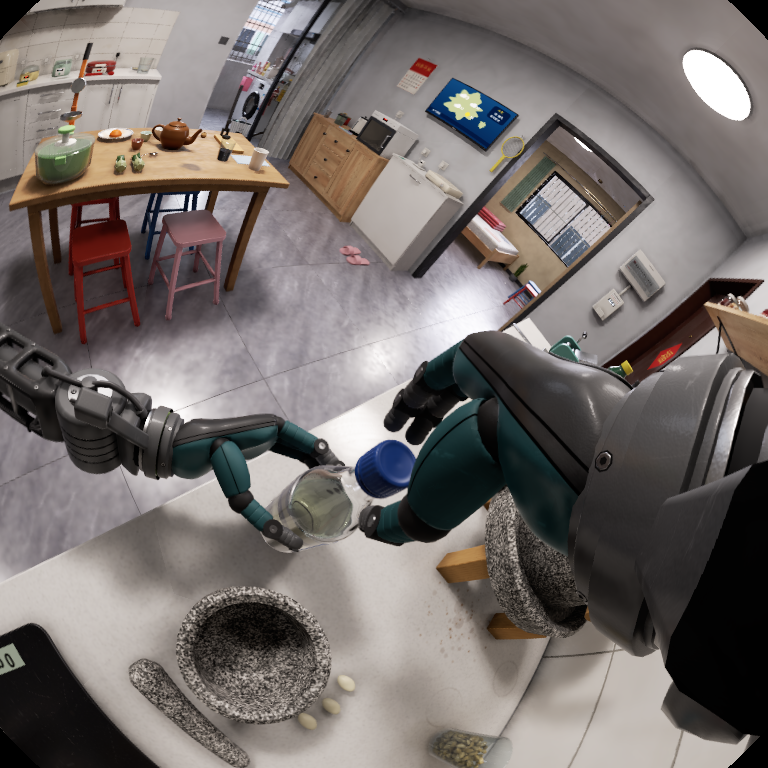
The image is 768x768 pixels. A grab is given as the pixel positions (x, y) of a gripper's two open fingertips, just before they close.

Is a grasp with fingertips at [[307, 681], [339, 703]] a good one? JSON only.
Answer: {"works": false, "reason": "slips"}

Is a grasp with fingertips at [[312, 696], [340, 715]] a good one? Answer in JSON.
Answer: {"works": true}

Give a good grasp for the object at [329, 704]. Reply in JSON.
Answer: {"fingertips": [[319, 714], [338, 693]]}

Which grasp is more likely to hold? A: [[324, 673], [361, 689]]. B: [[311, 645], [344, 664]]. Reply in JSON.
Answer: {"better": "A", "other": "misses"}

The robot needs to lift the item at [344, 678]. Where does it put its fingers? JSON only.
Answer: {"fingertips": [[334, 693], [352, 669]]}

